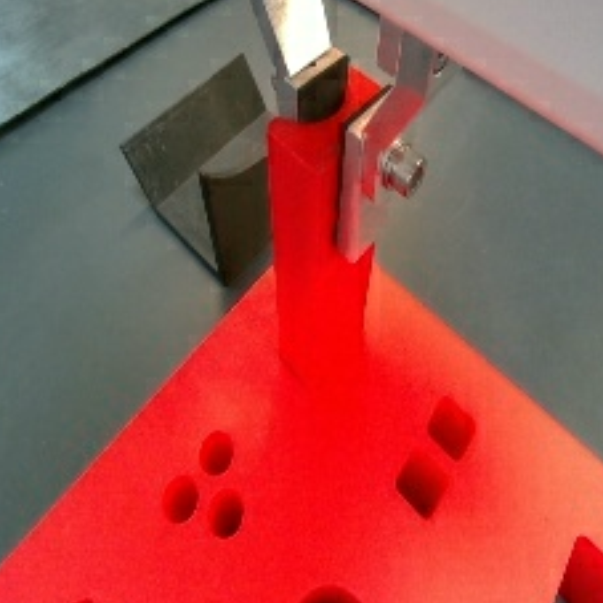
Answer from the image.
Q1. Tell me by how much the point at x=312, y=314 is farther from the camera than the point at x=312, y=205.
a. 7 centimetres
b. 1 centimetre
c. 3 centimetres
A1. c.

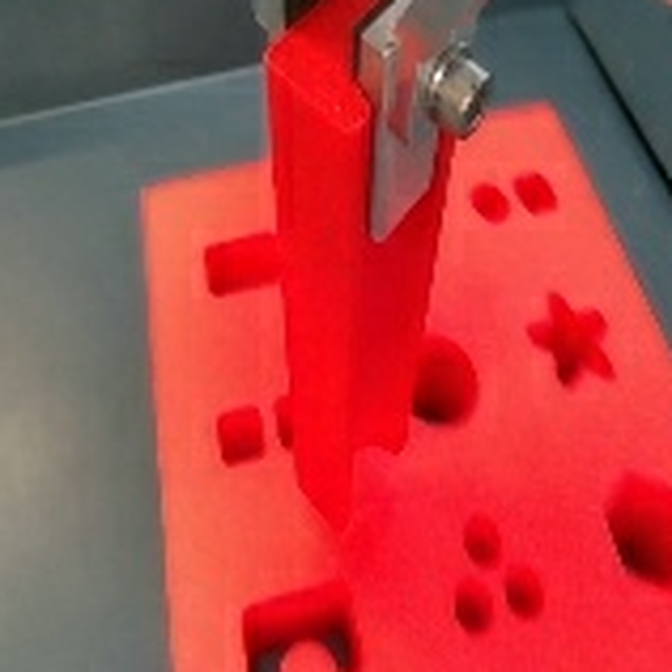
Q2. Tell me by how much the point at x=19, y=180 is farther from the camera than the point at x=44, y=499.
a. 1 centimetre
b. 9 centimetres
c. 2 centimetres
d. 4 centimetres
A2. b.

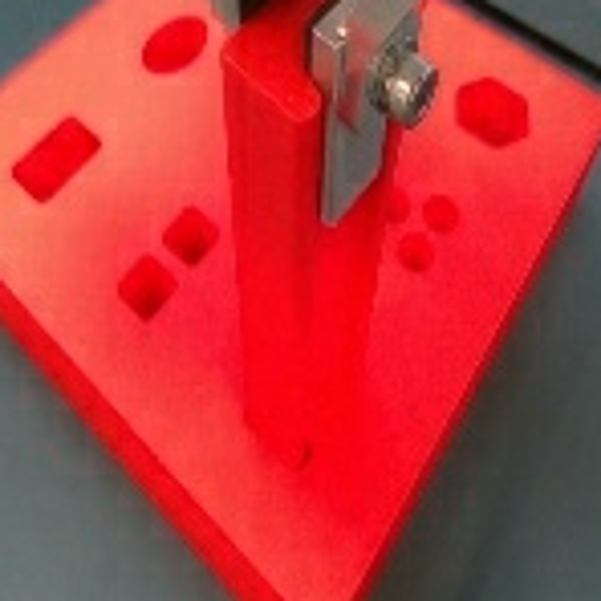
Q3. Tell me by how much the point at x=26, y=501 is farther from the camera than the point at x=335, y=294.
a. 4 centimetres
b. 8 centimetres
A3. b.

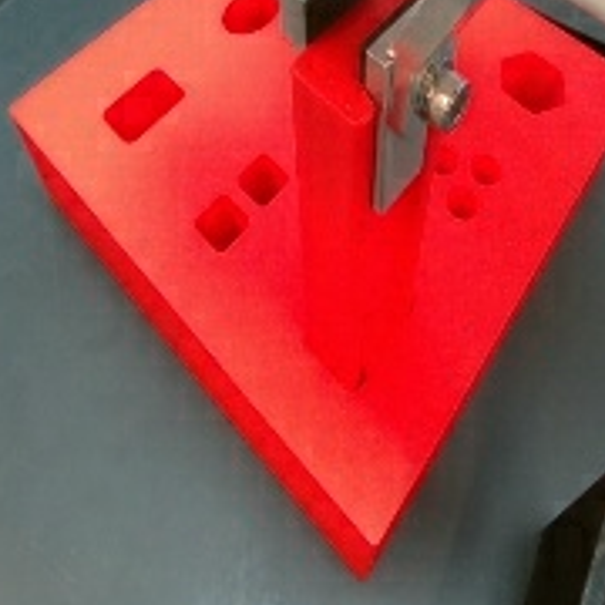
Q4. Tell me by how much the point at x=112, y=304 is farther from the camera than the point at x=320, y=102.
a. 15 centimetres
b. 30 centimetres
A4. a.

